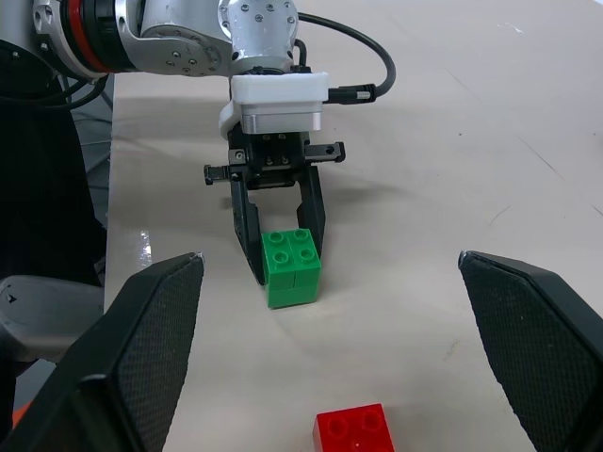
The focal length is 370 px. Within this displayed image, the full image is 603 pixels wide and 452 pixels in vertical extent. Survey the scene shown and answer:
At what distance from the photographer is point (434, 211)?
0.290 metres

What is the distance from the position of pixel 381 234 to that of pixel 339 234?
30 mm

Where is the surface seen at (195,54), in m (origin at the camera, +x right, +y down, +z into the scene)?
(-0.066, -0.113, 0.244)

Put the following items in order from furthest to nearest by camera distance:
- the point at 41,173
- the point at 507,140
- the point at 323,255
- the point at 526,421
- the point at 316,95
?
the point at 41,173 → the point at 507,140 → the point at 323,255 → the point at 316,95 → the point at 526,421

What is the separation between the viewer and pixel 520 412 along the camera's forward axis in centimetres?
7.6

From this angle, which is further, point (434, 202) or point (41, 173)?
point (41, 173)

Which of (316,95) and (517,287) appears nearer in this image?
(517,287)

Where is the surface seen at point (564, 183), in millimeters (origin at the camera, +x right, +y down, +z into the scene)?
(233, -36, 320)

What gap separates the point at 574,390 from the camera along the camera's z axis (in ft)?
0.202

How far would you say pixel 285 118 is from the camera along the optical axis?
198mm

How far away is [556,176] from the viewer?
325mm

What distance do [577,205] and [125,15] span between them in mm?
363

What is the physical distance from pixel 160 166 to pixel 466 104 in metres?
0.318

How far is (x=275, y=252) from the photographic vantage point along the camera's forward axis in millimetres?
211

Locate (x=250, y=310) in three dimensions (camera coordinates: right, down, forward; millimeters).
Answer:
(-29, 53, 232)

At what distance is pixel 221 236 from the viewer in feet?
0.881

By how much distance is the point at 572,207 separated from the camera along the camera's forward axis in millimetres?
300

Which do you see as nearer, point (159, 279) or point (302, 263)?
point (159, 279)

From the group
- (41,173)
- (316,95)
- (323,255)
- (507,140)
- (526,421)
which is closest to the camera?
(526,421)

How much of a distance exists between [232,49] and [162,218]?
13.0 cm

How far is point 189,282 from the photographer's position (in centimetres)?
8.7

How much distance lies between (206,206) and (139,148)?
10.0 cm

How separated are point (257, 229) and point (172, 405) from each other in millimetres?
166
